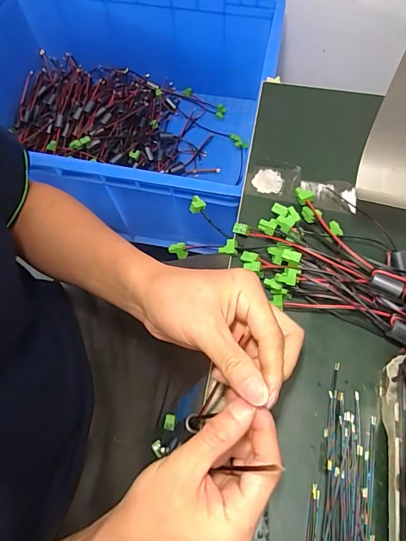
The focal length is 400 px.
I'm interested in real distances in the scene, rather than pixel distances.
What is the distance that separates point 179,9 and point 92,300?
0.524m

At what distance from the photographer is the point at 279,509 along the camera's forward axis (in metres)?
0.343

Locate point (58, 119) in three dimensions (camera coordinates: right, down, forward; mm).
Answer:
(-267, -285, 721)

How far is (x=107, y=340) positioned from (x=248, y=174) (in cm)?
28.6

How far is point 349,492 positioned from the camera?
335mm

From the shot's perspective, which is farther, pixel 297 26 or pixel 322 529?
pixel 297 26

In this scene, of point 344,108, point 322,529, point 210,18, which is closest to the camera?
point 322,529

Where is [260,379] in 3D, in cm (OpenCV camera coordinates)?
(4.1, 7.3, 28.2)

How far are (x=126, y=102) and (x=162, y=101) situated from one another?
7.9cm

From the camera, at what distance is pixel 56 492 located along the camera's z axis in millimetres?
417

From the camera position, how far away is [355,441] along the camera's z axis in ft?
1.140

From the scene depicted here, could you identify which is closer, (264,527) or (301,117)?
(264,527)

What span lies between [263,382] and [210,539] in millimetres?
94

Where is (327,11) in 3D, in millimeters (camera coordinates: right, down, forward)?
(229, -478, 663)

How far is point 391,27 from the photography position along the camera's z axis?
627 mm

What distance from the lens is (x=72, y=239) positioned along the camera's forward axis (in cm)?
39.0

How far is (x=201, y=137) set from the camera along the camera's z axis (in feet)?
2.583

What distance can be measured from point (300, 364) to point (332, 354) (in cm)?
3.2

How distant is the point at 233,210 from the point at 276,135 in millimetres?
130

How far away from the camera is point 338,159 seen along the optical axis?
521 mm

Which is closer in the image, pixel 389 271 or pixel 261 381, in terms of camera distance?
pixel 261 381

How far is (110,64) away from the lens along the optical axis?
794 millimetres

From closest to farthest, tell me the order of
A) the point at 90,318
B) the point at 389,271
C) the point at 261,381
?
the point at 261,381, the point at 389,271, the point at 90,318
